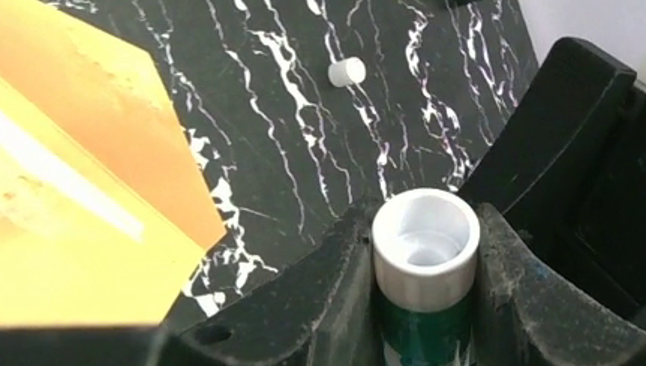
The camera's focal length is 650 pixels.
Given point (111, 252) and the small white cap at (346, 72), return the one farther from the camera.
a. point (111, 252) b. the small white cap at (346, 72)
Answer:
b. the small white cap at (346, 72)
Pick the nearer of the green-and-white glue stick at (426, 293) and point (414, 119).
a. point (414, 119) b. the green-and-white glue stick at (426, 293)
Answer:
b. the green-and-white glue stick at (426, 293)
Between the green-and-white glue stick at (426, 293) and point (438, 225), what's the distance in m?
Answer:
0.016 m
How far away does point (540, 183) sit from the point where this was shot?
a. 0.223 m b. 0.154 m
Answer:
b. 0.154 m
